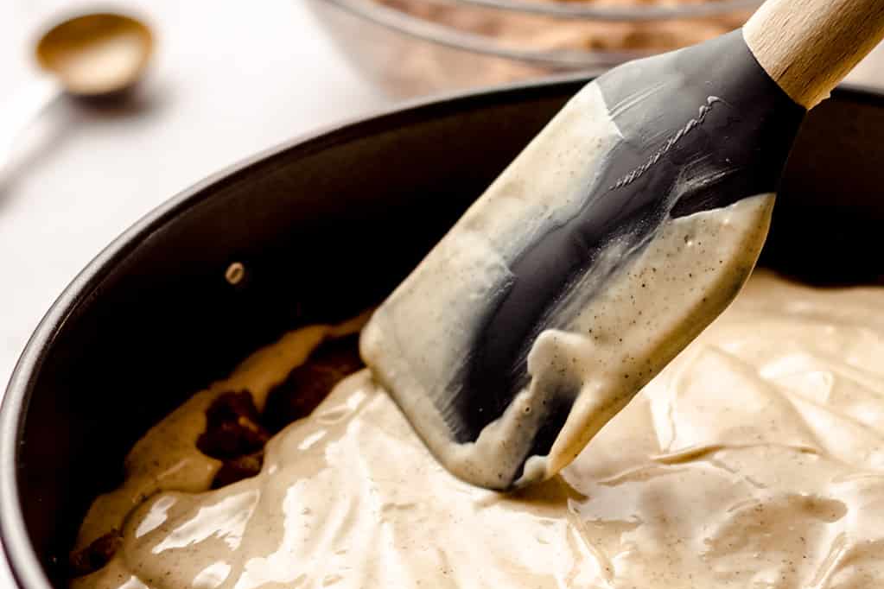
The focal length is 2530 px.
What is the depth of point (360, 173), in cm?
53.7
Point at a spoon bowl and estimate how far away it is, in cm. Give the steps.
Pixel: (96, 53)
Opposite edges: (36, 58), (154, 48)
Span in pixels = √((154 - 36)² + (58 - 48)²) = 118 px
Actual span ≈ 3.1 cm
Depth = focal length · actual span / span in pixels = 2530 · 3.1 / 118 = 66.5 cm
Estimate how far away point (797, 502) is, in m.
0.500
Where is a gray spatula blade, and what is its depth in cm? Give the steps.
Pixel: (586, 261)
Opposite edges: (423, 440), (761, 70)
Span in pixels = √((761 - 423)² + (440 - 70)²) = 501 px
Actual span ≈ 9.8 cm
Depth = focal length · actual span / span in pixels = 2530 · 9.8 / 501 = 49.5 cm
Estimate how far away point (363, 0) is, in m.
0.623
